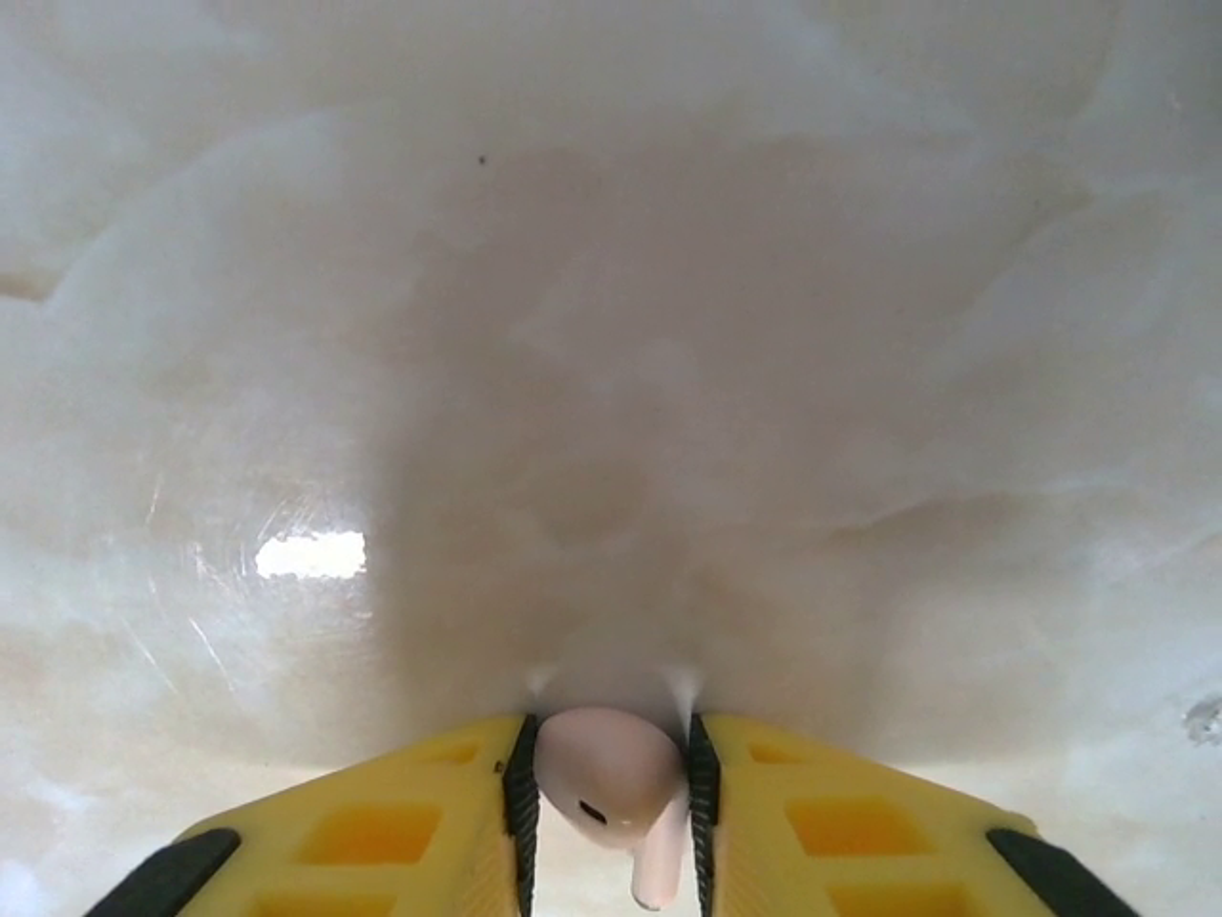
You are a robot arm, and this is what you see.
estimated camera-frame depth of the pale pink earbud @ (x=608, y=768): 8.5 cm
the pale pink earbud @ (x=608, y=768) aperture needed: 1.5 cm
